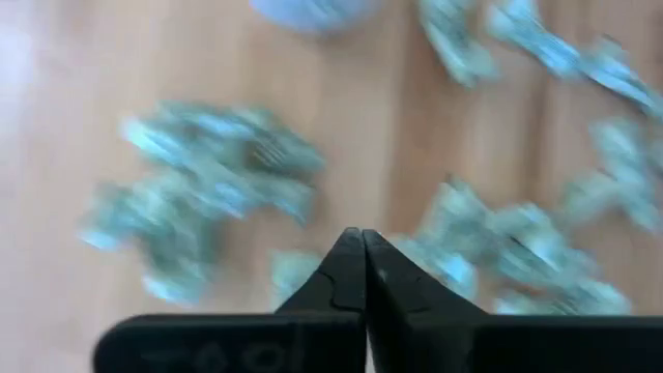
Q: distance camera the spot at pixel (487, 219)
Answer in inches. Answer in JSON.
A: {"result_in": 6.9}
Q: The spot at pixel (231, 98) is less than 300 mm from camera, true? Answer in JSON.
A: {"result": true}
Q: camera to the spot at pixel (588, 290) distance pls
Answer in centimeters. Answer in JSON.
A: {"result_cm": 16.7}
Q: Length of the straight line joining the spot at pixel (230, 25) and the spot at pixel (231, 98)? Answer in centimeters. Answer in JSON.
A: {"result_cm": 4.2}
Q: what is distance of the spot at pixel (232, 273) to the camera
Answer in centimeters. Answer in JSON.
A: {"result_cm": 17.5}
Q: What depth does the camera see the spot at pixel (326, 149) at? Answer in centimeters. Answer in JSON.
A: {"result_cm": 18.0}
